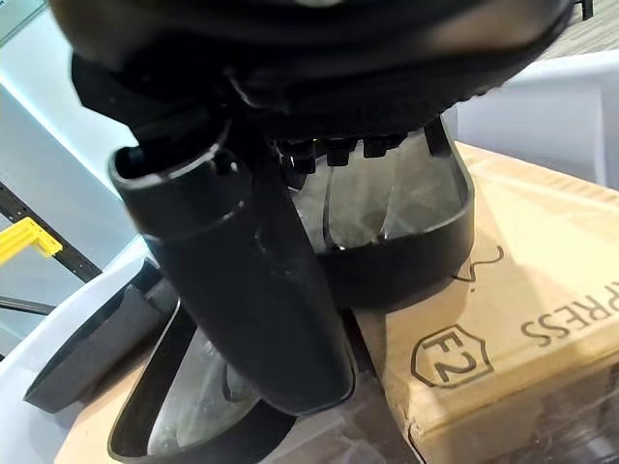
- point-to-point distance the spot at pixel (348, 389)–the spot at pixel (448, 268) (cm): 6
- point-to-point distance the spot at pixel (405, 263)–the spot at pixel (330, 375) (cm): 5
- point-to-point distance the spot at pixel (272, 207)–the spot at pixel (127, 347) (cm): 32
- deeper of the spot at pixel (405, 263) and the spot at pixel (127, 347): spot at pixel (127, 347)
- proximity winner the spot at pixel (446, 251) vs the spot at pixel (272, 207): spot at pixel (272, 207)
